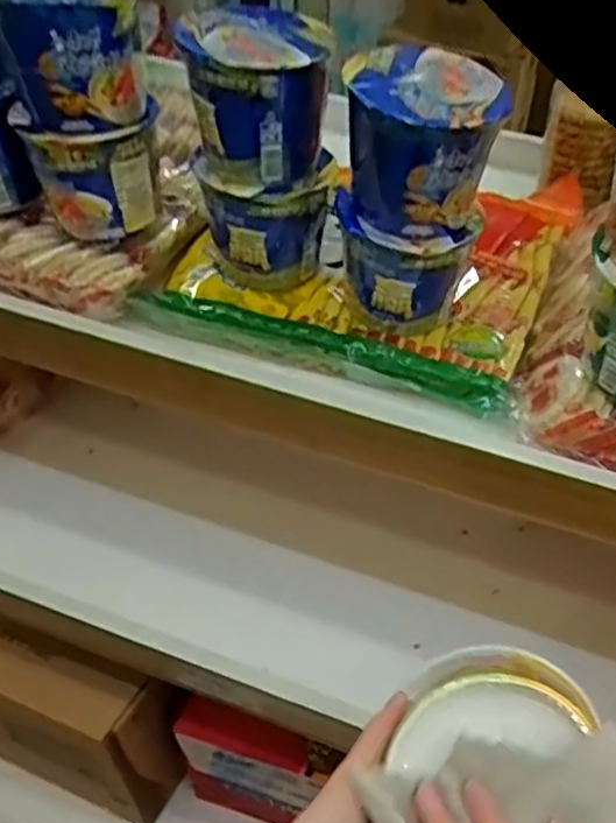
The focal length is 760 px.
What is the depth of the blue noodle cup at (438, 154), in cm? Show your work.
Opposite edges: (427, 46), (427, 239)
Physical size ≈ 16.2 cm
Size in the image = 239 - 46 = 193 px
Depth = focal length * physical size / size in the image = 760 * 16.2 / 193 = 63.8 cm
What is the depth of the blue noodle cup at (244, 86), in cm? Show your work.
Opposite edges: (257, 6), (259, 188)
Physical size ≈ 15.9 cm
Size in the image = sqrt((259 - 257)^2 + (188 - 6)^2) = 182 px
Depth = focal length * physical size / size in the image = 760 * 15.9 / 182 = 66.4 cm
